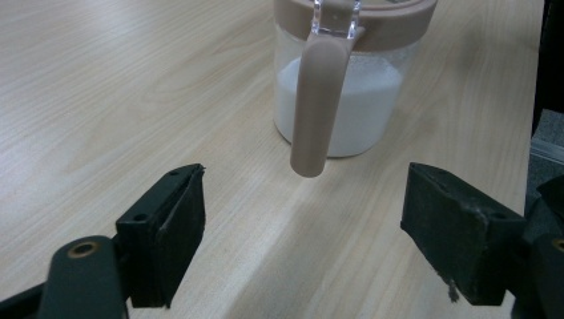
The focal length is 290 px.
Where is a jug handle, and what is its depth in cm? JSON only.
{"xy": [326, 55], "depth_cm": 11.0}
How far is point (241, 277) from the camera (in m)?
0.141
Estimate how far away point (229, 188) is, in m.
0.174
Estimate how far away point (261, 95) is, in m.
0.233
